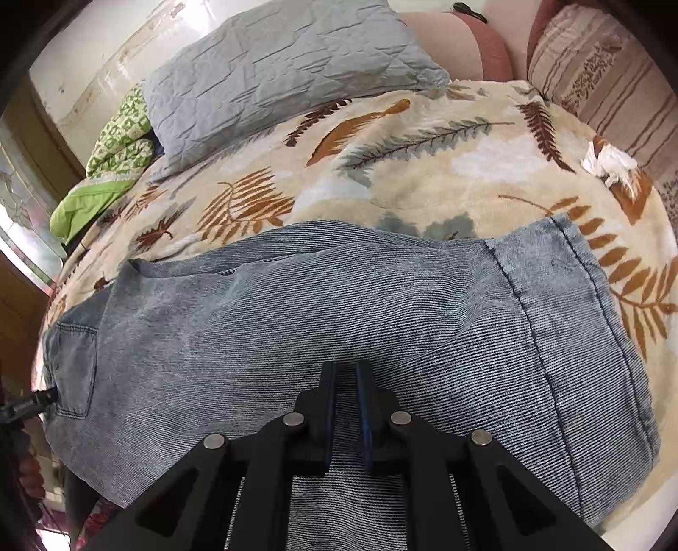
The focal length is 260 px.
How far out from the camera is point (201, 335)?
0.152 metres

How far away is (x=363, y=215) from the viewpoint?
16.9 cm

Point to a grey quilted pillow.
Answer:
(279, 71)

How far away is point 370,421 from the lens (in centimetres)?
7.7

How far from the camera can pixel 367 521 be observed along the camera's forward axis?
3.11 inches

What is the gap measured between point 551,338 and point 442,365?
0.057 meters

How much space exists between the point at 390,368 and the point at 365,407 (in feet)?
0.104

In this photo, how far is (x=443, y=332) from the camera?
0.112 m

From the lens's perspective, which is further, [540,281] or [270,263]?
[270,263]

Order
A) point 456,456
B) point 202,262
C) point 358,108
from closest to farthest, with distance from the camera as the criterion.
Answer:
point 456,456 → point 202,262 → point 358,108

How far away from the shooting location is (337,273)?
0.139m

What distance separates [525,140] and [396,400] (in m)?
0.325

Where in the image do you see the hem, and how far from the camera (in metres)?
(563,288), 0.102 metres

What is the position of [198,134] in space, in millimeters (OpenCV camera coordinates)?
(-278, -317, 369)

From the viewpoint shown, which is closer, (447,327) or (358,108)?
(447,327)

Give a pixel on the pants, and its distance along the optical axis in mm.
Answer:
(339,305), 133 mm

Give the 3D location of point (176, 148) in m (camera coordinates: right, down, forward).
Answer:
(-0.335, -0.303, 0.379)

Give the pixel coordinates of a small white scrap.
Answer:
(610, 163)

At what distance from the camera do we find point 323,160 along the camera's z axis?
267 millimetres

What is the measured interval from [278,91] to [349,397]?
1.583 feet

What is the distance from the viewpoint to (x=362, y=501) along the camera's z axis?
85 millimetres
